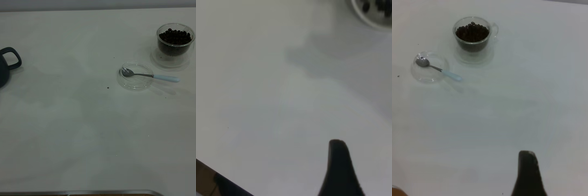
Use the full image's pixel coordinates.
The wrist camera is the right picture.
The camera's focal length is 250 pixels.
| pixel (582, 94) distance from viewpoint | 566 millimetres. |
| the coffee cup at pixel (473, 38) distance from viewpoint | 561 millimetres. |
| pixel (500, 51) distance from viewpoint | 628 millimetres. |
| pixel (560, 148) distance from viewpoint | 495 millimetres. |
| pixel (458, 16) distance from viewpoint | 689 millimetres. |
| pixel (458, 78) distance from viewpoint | 576 millimetres. |
